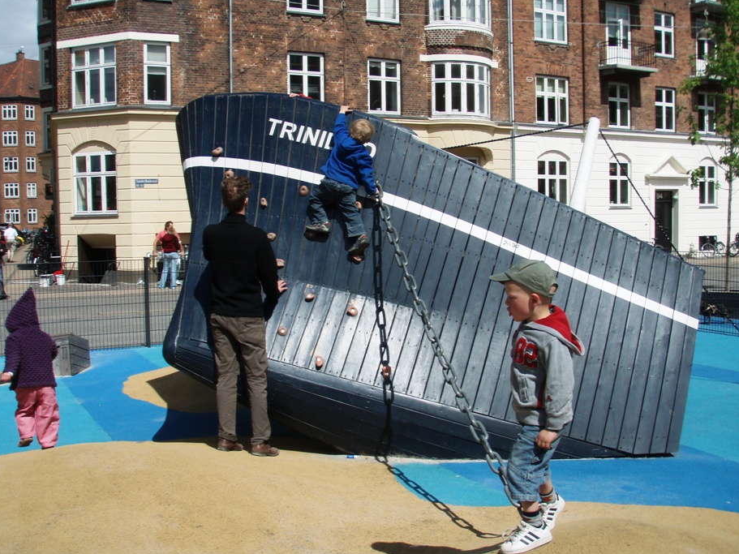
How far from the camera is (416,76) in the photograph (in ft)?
89.1

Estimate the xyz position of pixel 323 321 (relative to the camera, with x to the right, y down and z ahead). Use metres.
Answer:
(-0.38, 0.37, 6.02)

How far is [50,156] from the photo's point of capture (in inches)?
1128

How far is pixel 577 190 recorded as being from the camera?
26.8 feet

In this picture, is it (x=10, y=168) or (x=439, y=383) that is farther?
(x=10, y=168)

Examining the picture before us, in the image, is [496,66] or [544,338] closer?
[544,338]

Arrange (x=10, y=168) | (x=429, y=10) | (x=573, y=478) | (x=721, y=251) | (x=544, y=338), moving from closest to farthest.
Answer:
(x=544, y=338), (x=573, y=478), (x=429, y=10), (x=721, y=251), (x=10, y=168)

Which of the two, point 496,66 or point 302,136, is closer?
point 302,136

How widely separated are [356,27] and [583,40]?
10.8 meters

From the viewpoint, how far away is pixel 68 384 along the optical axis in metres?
9.38

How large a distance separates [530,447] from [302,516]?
1478mm

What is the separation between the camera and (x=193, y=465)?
4.95 m

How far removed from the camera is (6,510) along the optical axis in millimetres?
4214

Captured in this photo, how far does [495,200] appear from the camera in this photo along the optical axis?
6.05m

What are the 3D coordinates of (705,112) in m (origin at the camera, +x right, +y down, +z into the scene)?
(15.91, -7.80, 34.54)

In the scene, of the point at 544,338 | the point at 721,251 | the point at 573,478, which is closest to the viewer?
the point at 544,338

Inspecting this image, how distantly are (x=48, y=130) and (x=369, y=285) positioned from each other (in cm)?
3410

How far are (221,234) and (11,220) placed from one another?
235 feet

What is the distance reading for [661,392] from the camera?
20.4ft

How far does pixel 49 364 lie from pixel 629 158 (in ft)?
98.6

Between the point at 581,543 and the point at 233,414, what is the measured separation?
282cm

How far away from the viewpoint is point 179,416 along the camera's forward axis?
7729mm

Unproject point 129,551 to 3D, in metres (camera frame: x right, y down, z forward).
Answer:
(-1.25, 1.43, 3.80)
